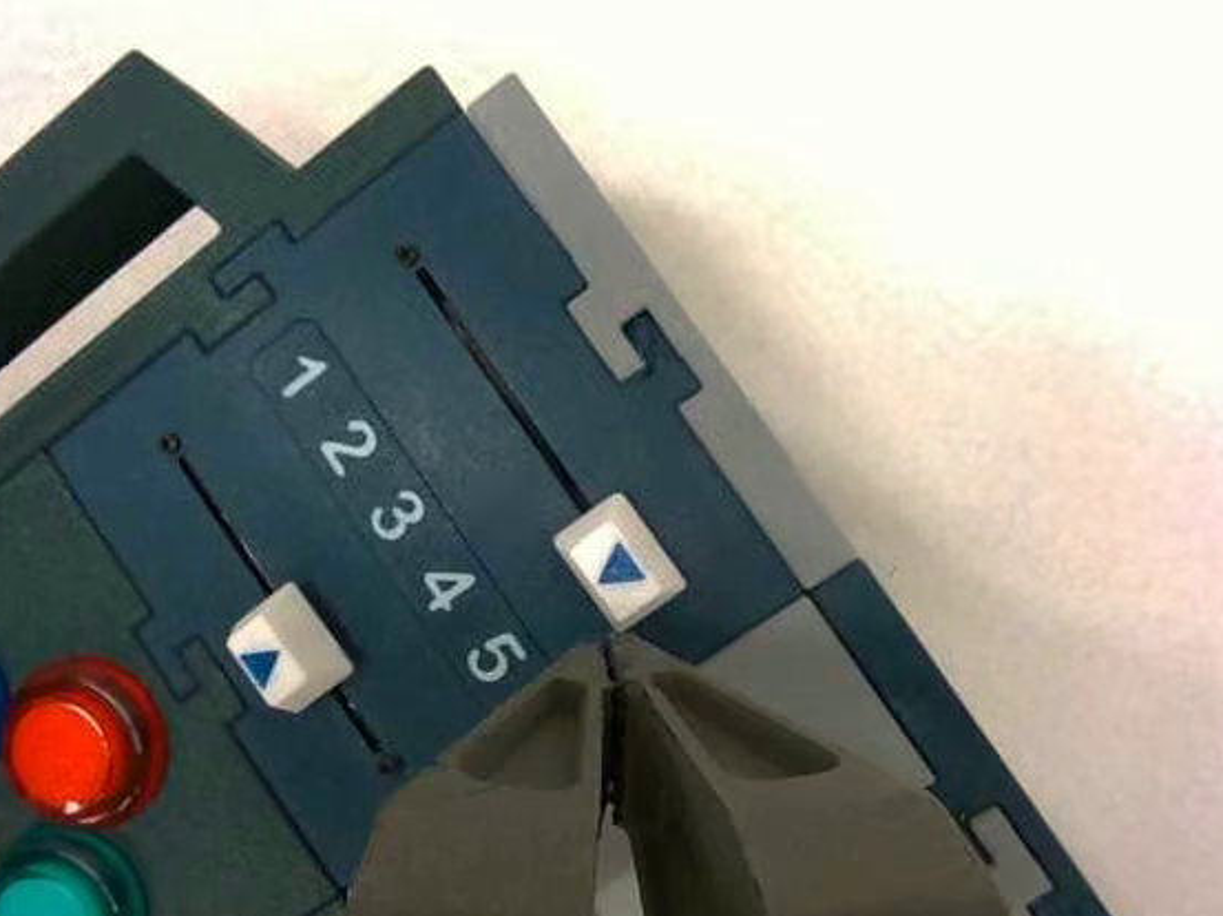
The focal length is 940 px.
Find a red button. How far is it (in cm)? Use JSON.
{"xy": [85, 748], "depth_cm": 16.9}
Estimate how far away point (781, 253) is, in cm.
23.6
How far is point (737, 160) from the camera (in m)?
0.236
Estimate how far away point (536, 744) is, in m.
0.097
